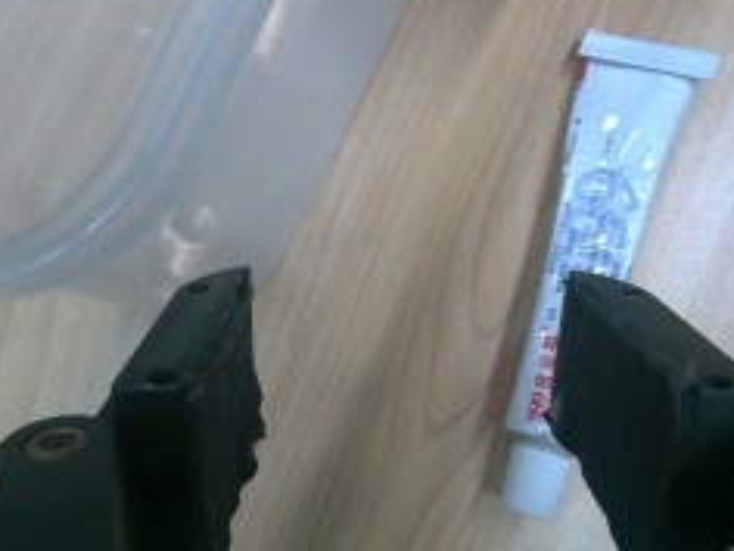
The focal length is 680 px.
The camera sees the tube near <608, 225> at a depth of seventeen centimetres.
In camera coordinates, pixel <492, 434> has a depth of eighteen centimetres.
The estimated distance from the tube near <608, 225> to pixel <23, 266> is seventeen centimetres.
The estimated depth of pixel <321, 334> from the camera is nineteen centimetres.
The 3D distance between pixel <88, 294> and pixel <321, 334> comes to seven centimetres.
